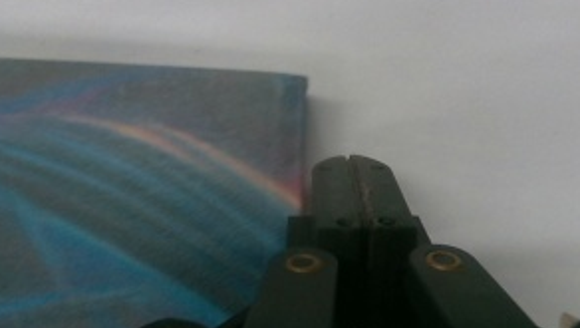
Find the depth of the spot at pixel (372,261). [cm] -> 8
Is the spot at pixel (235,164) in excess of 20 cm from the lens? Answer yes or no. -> no
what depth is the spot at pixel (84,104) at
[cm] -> 10
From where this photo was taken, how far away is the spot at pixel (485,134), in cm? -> 11
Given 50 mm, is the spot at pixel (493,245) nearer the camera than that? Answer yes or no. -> no
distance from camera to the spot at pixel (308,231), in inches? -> 3
